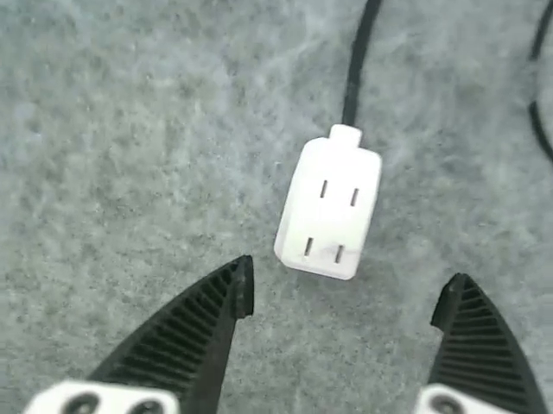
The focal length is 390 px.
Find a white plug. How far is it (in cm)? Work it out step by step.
Position in the image: (325, 222)
Edge pixels: (311, 272), (351, 127)
Apparent size = √((351 − 311)² + (272 − 127)²) = 150 px
Actual size ≈ 5.7 cm
Depth = focal length × actual size / apparent size = 390 × 5.7 / 150 = 14.8 cm
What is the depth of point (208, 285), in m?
0.11
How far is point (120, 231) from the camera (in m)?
0.15
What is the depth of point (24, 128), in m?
0.14
